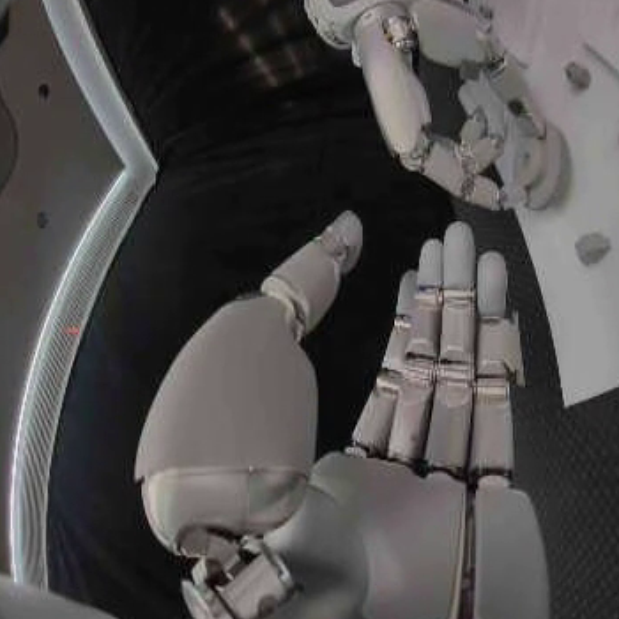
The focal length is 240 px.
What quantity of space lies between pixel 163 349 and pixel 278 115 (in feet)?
3.992

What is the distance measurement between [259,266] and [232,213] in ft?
1.122

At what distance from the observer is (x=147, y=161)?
1436 millimetres

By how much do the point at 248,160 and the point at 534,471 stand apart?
1483 mm

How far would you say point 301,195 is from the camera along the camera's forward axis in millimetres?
992

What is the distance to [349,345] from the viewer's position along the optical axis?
63.9cm

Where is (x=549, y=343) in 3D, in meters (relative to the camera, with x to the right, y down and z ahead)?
(0.231, 0.026, 0.158)

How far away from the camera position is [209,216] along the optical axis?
3.611 feet

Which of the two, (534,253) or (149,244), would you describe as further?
(149,244)

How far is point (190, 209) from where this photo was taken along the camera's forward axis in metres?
1.182

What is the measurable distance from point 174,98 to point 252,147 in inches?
23.91

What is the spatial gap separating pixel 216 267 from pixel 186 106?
3.414ft

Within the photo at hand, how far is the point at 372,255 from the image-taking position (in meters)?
0.763

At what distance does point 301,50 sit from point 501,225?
49.86 inches

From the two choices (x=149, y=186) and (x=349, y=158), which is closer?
(x=349, y=158)

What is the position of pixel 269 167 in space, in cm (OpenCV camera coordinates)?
(-21.4, -58.2, 115.8)

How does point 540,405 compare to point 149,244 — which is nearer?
point 540,405

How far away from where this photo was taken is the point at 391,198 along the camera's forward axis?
859 mm

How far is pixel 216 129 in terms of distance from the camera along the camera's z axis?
4.521 feet

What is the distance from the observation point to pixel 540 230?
15.7cm

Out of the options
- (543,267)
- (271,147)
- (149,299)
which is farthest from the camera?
(271,147)

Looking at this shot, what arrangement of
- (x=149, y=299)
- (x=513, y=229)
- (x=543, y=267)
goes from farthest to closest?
(x=149, y=299) > (x=513, y=229) > (x=543, y=267)

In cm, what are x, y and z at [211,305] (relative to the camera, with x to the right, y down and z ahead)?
(-35.7, -1.4, 84.5)
